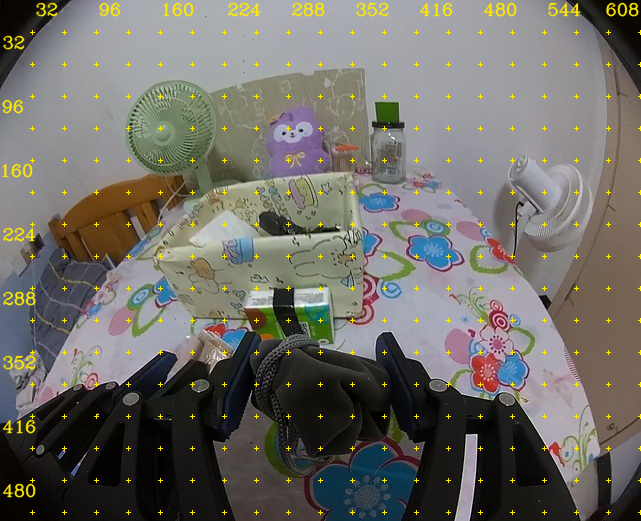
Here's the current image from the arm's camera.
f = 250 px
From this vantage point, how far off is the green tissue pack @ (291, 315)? 19.7 centimeters.
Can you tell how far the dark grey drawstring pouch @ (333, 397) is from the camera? 7.1 centimeters.
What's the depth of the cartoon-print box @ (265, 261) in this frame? 19.2 centimeters.
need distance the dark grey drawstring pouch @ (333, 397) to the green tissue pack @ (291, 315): 12.9 centimeters.
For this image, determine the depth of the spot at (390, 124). 42.2 centimeters.
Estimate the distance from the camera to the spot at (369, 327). 22.9 centimeters.
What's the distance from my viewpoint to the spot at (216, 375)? 8.2 centimeters.
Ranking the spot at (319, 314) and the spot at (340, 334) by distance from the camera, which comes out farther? The spot at (340, 334).
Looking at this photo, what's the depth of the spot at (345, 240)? 17.8 centimeters.
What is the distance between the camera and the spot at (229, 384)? 7.6 centimeters.
